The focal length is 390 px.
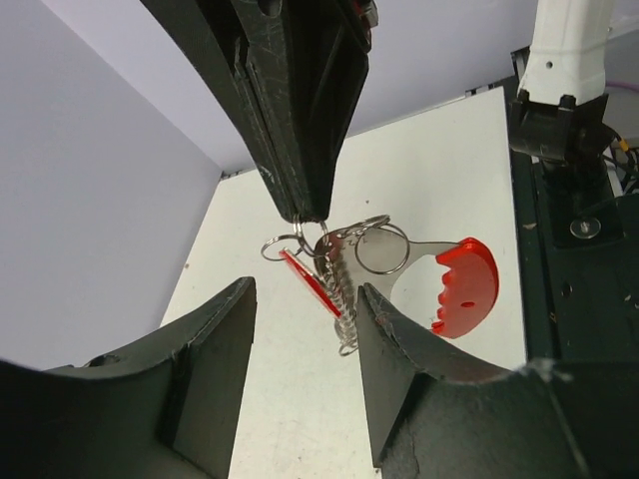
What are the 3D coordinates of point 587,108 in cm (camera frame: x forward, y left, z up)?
(38.6, -26.9, 13.5)

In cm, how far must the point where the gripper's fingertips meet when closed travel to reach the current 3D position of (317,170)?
4.8

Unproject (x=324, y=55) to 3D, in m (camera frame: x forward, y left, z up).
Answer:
(0.149, -0.003, 0.072)

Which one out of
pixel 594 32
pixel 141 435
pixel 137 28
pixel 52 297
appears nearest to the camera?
pixel 141 435

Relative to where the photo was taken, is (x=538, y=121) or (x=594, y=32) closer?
(x=594, y=32)

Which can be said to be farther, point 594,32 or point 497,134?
point 497,134

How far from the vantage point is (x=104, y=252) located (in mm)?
782

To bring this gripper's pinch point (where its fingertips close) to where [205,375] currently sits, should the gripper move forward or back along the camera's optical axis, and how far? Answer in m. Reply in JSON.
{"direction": "back", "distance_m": 0.061}

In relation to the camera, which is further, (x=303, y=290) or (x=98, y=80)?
(x=98, y=80)

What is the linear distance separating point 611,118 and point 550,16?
25.5 centimetres

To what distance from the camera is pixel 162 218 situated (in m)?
0.908

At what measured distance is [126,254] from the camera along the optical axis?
0.820 metres

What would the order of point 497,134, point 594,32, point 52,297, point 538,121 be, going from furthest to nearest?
point 52,297 → point 497,134 → point 538,121 → point 594,32

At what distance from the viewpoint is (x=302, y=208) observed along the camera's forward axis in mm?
165

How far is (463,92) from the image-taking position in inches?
30.03

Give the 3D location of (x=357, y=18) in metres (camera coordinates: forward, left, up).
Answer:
(0.152, -0.016, 0.088)

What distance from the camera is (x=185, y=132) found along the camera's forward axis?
3.278ft

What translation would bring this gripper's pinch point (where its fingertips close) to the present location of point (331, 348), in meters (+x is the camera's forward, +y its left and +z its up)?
(0.420, -0.026, -0.135)

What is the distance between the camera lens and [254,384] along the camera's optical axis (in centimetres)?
61.2

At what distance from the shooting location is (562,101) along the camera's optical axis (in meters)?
0.381

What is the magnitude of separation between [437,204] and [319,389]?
0.327 metres

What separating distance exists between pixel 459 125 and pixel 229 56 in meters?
0.613

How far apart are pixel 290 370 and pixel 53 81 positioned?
0.707 metres

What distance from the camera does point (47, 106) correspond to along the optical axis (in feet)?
2.403

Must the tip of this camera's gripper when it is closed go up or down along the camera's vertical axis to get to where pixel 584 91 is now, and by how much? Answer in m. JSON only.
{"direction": "up", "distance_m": 0.165}

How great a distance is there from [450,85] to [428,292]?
1.474 feet

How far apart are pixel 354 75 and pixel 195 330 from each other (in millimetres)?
121
